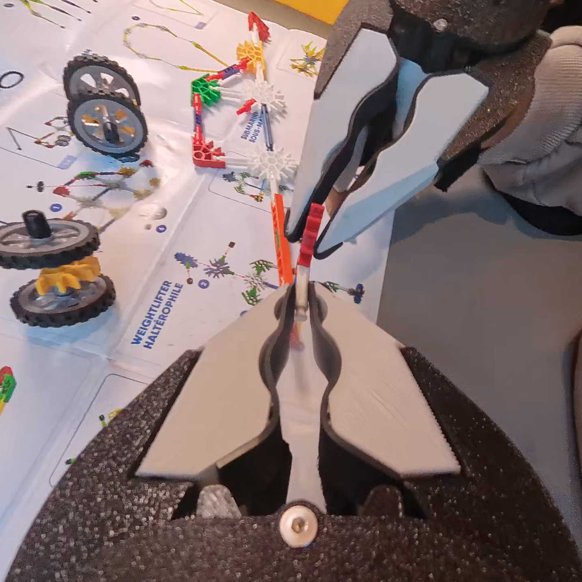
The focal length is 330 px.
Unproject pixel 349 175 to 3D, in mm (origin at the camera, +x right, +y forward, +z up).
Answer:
(36, 197, 66)

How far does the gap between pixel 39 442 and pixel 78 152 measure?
19.2cm

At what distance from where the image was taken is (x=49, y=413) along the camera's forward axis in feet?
0.53

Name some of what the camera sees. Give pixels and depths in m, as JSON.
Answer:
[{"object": "instruction sheet", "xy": [172, 310], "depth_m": 0.199}, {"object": "red connector", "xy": [309, 234], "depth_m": 0.148}, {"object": "grey rod", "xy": [303, 289], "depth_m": 0.137}]

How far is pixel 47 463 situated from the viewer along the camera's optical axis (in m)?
0.15

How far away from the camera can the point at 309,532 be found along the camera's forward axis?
4.9 cm

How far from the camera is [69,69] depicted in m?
0.23

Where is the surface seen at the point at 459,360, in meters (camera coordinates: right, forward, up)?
(0.114, 0.210, -0.048)

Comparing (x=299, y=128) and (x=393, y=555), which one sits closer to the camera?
(x=393, y=555)

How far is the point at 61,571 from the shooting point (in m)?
0.05

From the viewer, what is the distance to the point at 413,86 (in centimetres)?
17.5

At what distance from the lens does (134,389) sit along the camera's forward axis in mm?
173

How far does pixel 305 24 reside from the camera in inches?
14.98

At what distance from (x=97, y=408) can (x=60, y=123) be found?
0.690 ft

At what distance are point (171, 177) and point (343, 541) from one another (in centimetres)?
25.2

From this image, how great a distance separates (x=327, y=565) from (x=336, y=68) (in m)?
0.18

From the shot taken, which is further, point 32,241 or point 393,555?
point 32,241

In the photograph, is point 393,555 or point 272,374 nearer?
point 393,555
